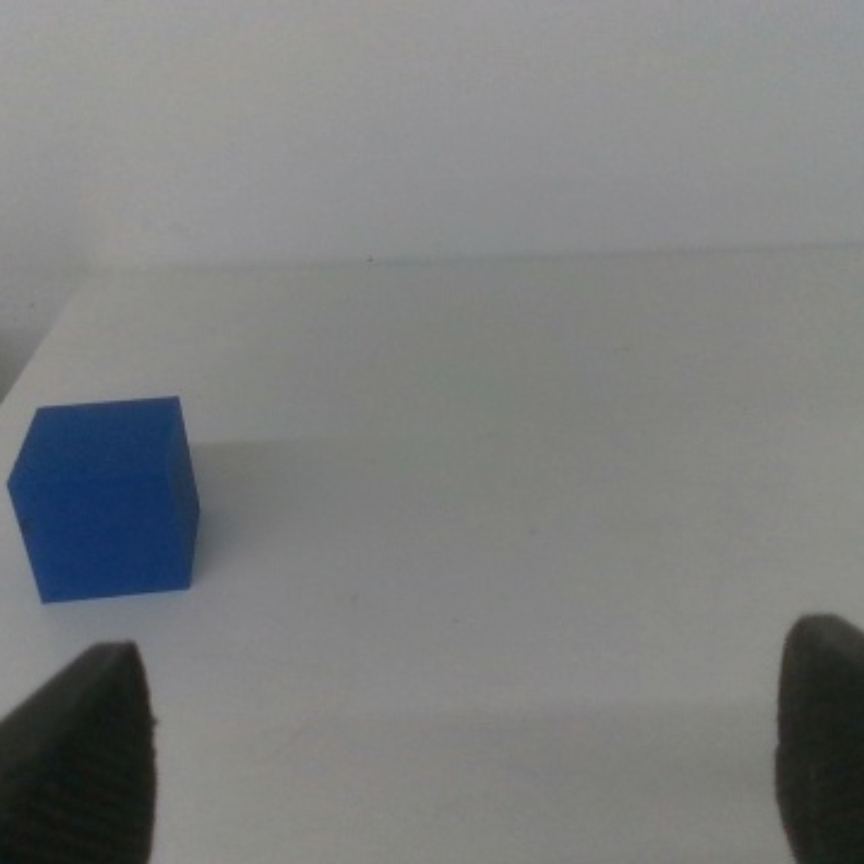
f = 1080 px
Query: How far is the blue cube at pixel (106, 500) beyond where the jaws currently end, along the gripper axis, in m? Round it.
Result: 0.23 metres along the approach axis.
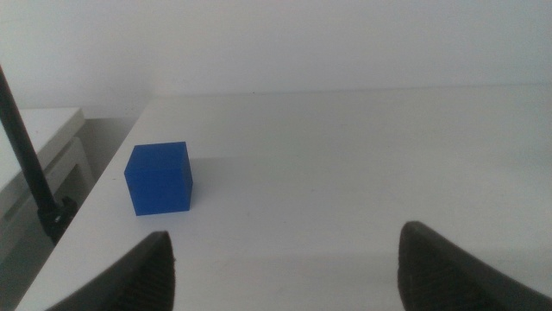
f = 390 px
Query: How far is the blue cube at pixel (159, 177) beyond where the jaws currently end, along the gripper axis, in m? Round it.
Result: 0.23 metres along the approach axis.
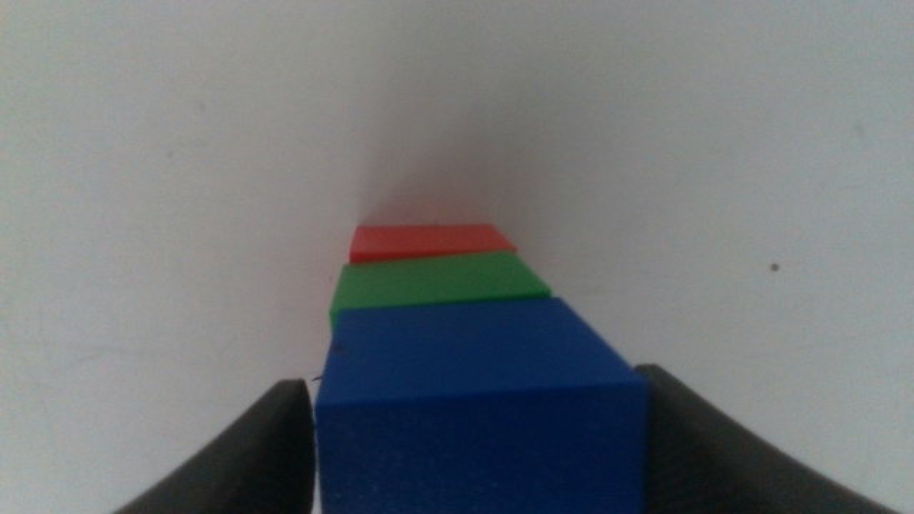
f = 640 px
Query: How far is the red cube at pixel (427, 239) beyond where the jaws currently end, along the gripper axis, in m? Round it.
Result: 0.11 metres along the approach axis.
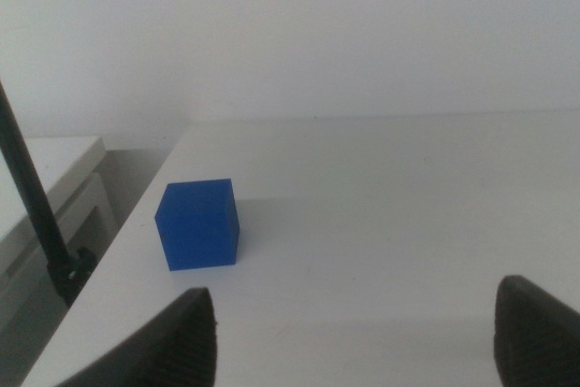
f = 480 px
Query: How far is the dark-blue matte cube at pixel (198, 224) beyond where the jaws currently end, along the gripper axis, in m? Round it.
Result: 0.23 metres along the approach axis.
